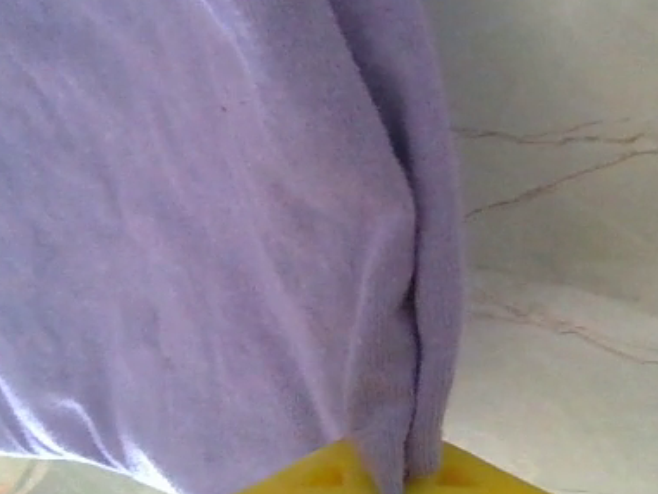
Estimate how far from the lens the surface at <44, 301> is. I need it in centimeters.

About 17.8 cm.

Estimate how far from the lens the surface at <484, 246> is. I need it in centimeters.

About 10.6 cm.

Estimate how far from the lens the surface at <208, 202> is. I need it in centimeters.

About 12.4 cm.

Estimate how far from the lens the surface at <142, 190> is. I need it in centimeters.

About 13.3 cm.

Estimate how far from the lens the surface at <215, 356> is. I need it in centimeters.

About 15.0 cm.

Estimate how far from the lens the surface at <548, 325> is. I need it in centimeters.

About 10.8 cm.

